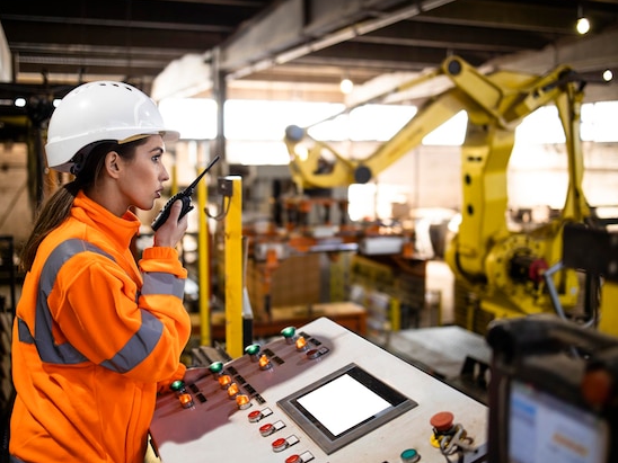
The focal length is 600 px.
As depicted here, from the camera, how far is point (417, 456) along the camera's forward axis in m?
1.77

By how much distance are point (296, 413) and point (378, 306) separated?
6224mm

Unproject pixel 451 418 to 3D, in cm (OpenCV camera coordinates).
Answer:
(43, 56, 181)

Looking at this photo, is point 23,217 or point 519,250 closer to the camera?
point 519,250

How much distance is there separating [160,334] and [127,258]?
41cm

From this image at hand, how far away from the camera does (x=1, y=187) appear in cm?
1667

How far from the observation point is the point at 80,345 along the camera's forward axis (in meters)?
1.81

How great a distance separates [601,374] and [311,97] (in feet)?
58.7

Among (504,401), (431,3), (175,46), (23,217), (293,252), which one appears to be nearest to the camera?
(504,401)

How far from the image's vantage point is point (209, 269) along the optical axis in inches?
264

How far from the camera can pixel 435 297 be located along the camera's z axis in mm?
9073

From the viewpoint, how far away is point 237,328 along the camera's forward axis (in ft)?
10.5

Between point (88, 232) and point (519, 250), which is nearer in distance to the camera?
point (88, 232)

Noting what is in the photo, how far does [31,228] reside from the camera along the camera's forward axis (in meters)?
2.15

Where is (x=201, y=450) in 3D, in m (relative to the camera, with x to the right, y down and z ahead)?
(-0.36, 0.74, 2.02)

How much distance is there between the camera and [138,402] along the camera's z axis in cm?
208

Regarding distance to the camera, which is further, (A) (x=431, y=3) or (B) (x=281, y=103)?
(B) (x=281, y=103)

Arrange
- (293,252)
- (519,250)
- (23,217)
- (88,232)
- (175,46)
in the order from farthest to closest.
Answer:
(23,217)
(175,46)
(293,252)
(519,250)
(88,232)

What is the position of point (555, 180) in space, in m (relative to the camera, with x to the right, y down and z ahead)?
(5.56, -1.15, 13.68)

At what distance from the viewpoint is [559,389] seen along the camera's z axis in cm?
109

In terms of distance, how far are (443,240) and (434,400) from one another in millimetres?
14064

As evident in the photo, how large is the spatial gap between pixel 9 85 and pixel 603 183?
10403 mm

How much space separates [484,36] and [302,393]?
949cm
